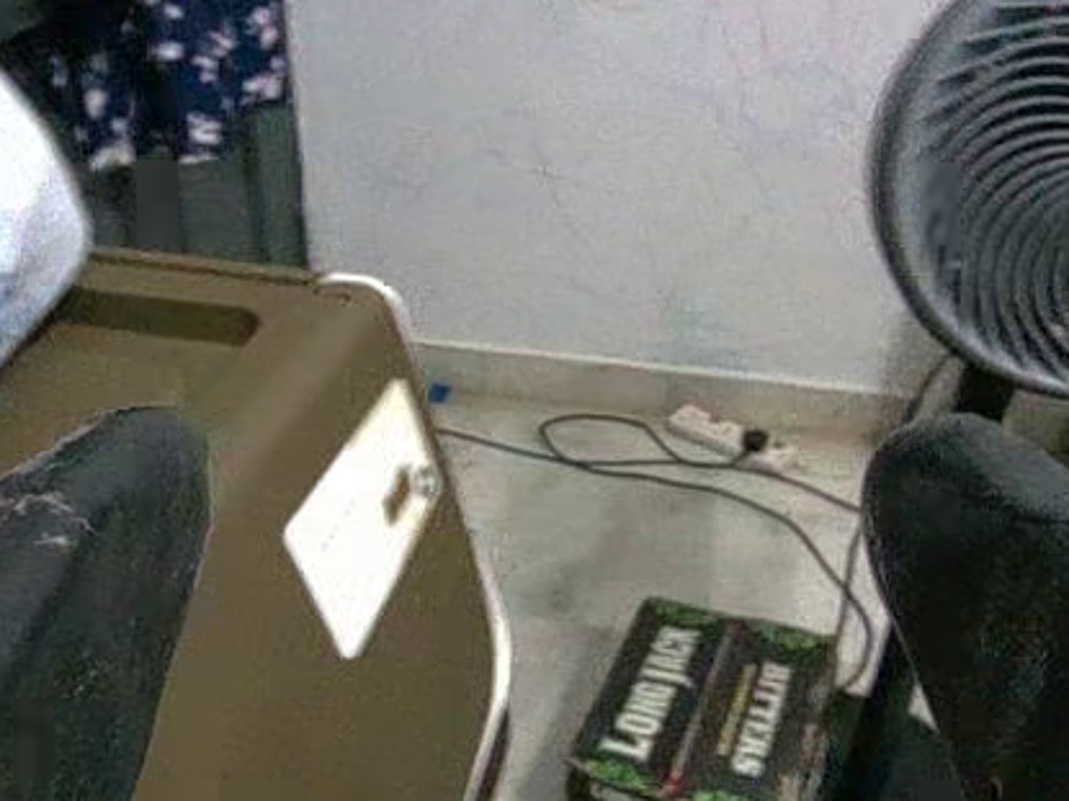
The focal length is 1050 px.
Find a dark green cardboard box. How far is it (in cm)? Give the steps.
Location: (699, 755)
Edges: (581, 733), (814, 790)
Size in the image = sqrt((814 - 581)^2 + (790 - 733)^2) = 240 px
Actual size: about 19.1 cm
Depth = focal length * actual size / size in the image = 1050 * 19.1 / 240 = 83.6 cm
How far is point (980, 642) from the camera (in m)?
0.082
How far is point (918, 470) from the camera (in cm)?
9.3
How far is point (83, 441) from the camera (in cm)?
8.3
